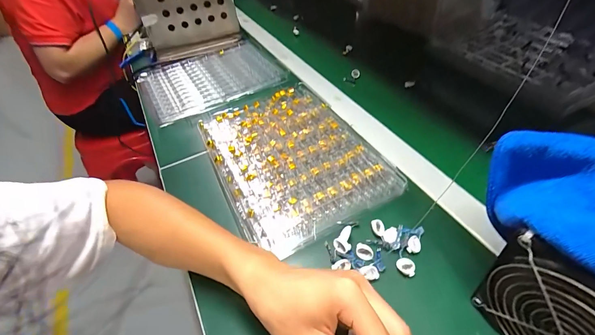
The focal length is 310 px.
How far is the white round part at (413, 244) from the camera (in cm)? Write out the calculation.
Endpoints: (414, 235), (414, 254)
True span: about 2.0 cm
Span in the image = 254 - 235 = 19 px
Distance from the camera = focal length * true span / span in the image = 310 * 2.0 / 19 = 32.6 cm
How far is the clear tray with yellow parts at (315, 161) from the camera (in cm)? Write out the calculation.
Endpoints: (243, 235), (384, 158)
True span: about 22.9 cm
Span in the image = sqrt((384 - 243)^2 + (235 - 158)^2) = 161 px
Distance from the camera = focal length * true span / span in the image = 310 * 22.9 / 161 = 44.1 cm
